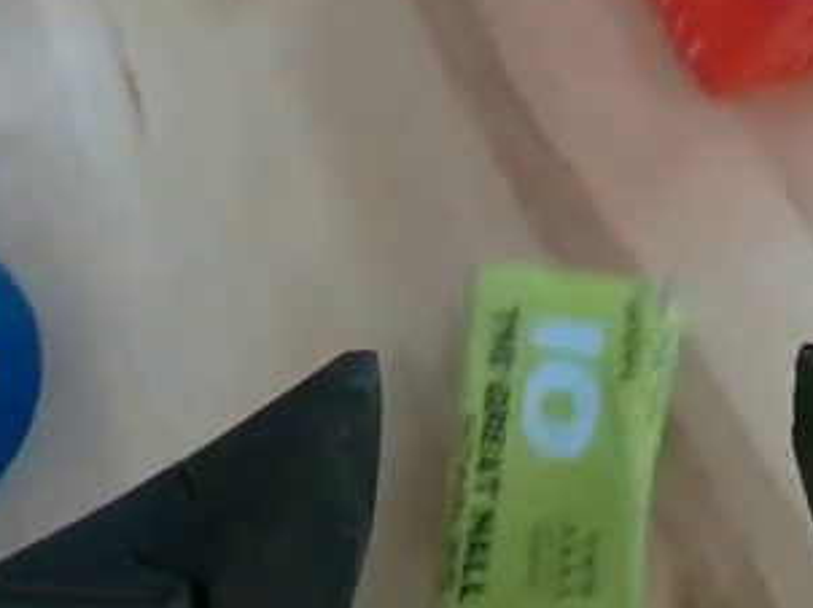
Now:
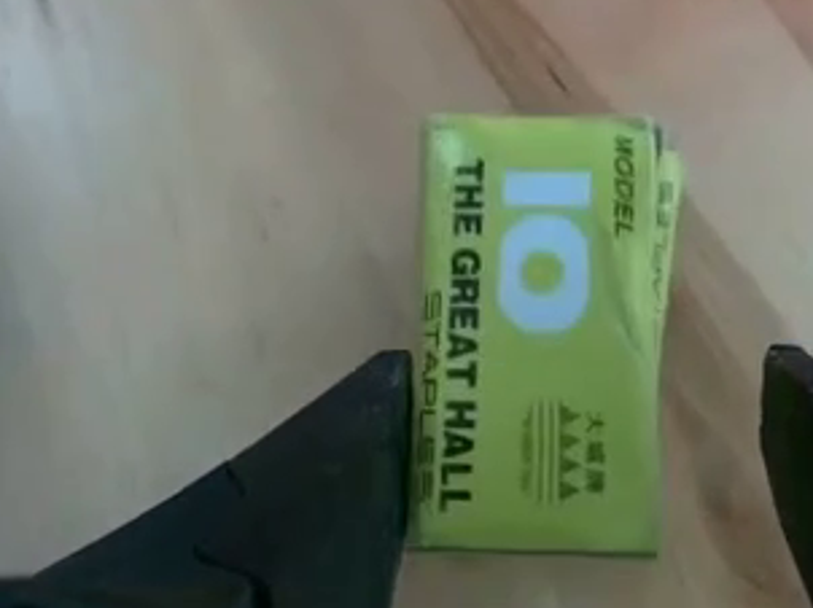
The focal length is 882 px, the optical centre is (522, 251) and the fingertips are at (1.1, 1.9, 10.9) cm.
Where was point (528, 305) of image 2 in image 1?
[545, 433]
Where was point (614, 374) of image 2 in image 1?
[610, 497]
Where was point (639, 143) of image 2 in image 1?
[646, 306]
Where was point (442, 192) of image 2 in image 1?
[482, 331]
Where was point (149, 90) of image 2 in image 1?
[224, 192]
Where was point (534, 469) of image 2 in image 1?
[538, 572]
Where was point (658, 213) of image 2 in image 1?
[658, 358]
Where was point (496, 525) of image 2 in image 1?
out of view
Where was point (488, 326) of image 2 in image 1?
[511, 448]
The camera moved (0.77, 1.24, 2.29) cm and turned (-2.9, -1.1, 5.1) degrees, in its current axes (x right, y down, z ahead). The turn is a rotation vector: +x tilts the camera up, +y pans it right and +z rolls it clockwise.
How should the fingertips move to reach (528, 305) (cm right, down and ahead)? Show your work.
Match in image 1: (545, 433)
Lens distortion: small
Without the rotation = (545, 433) rotated by (2.9, 1.1, -5.1) degrees = (576, 384)
Parallax in y = 384 - 305 = 79 px
Pixels from centre = 384 - 251 = 133 px
Depth = (focal length * move down - pixels from centre * move ahead) / parallax = (882 * 1.24 - 133 * 2.29) / 79 = (1093.68 - 304.57) / 79 = 789.11 / 79 = 10.0 cm
Right of the camera = (x - centre x) * depth / focal length = (528 - 522) * 10.0 / 882 = 0.1 cm
Down from the camera = (y - centre y) * depth / focal length = (305 - 251) * 10.0 / 882 = 0.6 cm
From the fingertips = (right, down, depth) - fingertips = (0.1, 0.6, 10.0) - (1.1, 1.9, 10.9) = (-1.0, -1.3, -0.9) cm
Is that point where the fingertips would close? maybe
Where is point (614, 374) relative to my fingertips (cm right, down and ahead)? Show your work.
Match in image 1: (610, 497)
Lens distortion: small
Without the rotation = (610, 497) rotated by (2.9, 1.1, -5.1) degrees = (645, 441)
Parallax in y = 441 - 374 = 67 px
Pixels from centre = 441 - 251 = 190 px
Depth = (focal length * move down - pixels from centre * move ahead) / parallax = (882 * 1.24 - 190 * 2.29) / 67 = (1093.68 - 435.1) / 67 = 658.58 / 67 = 9.8 cm
Right of the camera = (x - centre x) * depth / focal length = (614 - 522) * 9.8 / 882 = 1.0 cm
Down from the camera = (y - centre y) * depth / focal length = (374 - 251) * 9.8 / 882 = 1.4 cm
From the fingertips = (right, down, depth) - fingertips = (1.0, 1.4, 9.8) - (1.1, 1.9, 10.9) = (-0.1, -0.5, -1.1) cm
Is that point where the fingertips would close? yes
